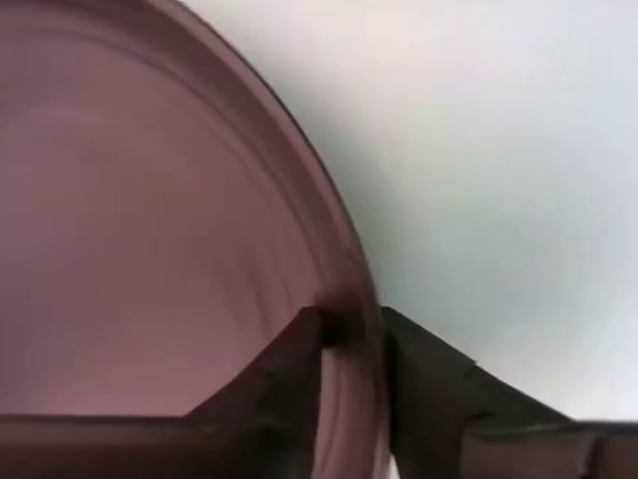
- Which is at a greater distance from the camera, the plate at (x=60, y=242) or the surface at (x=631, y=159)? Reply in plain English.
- The plate at (x=60, y=242), I'd say.
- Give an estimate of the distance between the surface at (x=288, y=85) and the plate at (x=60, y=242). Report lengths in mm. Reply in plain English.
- Estimated: 77 millimeters.
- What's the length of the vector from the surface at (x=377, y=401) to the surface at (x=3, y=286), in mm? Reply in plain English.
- About 113 millimeters.
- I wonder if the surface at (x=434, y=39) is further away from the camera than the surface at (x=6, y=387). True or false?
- False
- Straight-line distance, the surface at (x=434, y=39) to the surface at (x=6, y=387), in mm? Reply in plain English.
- Somewhere around 157 millimeters.
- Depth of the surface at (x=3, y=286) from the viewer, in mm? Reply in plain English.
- About 129 millimeters from the camera.
